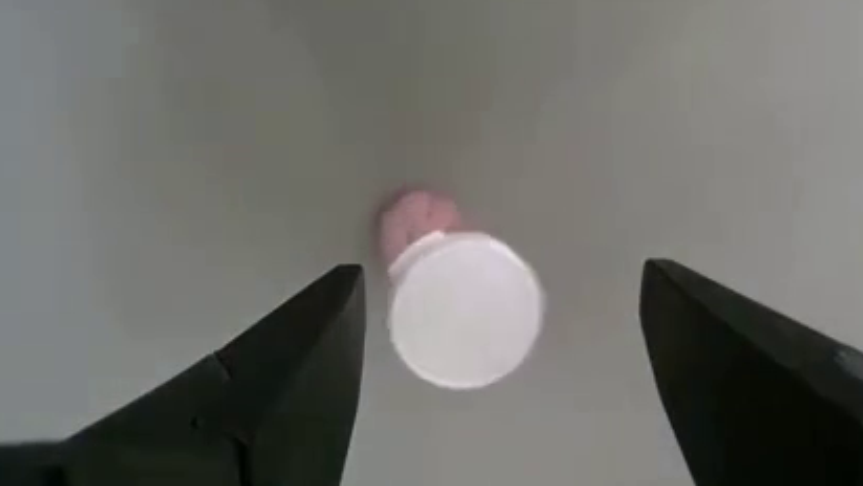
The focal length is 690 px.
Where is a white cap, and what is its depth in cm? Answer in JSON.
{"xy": [466, 308], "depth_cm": 11.8}
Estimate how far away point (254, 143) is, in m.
0.17
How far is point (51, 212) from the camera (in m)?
0.16
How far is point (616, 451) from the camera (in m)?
0.19
